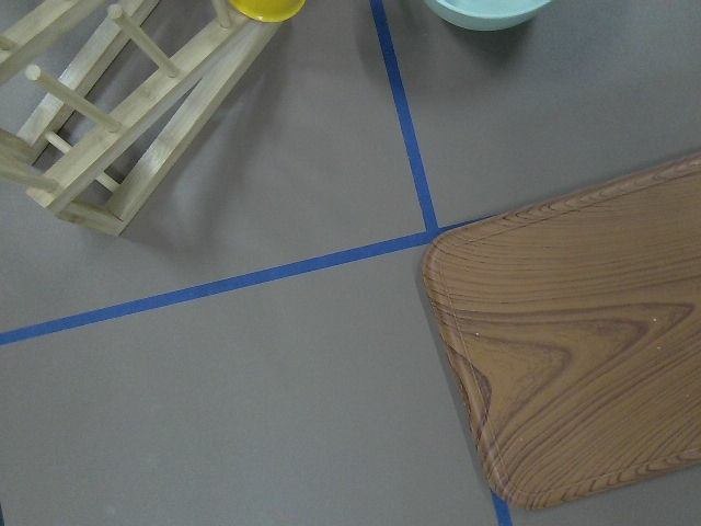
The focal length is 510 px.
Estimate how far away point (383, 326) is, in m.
0.406
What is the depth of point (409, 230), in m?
0.410
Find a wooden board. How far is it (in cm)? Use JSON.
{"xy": [565, 298], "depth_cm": 38.4}
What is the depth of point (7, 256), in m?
0.438
